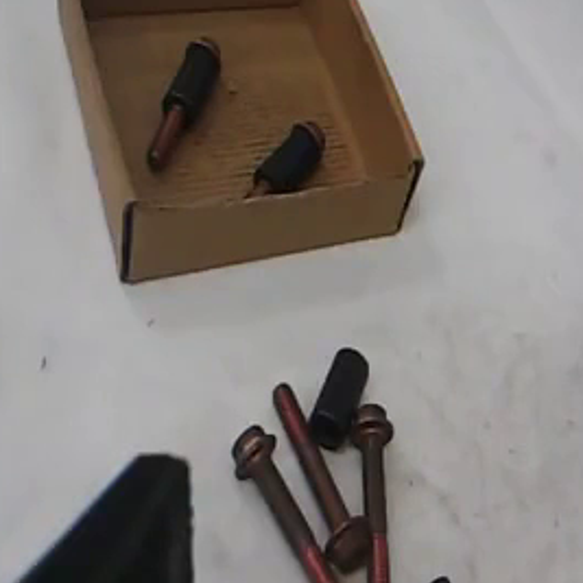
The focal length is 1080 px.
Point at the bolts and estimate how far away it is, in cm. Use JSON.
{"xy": [317, 490], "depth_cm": 38.7}
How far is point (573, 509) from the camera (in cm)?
41.9
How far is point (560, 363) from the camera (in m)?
0.463
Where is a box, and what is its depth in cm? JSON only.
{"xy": [236, 230], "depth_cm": 43.4}
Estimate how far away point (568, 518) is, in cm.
41.6
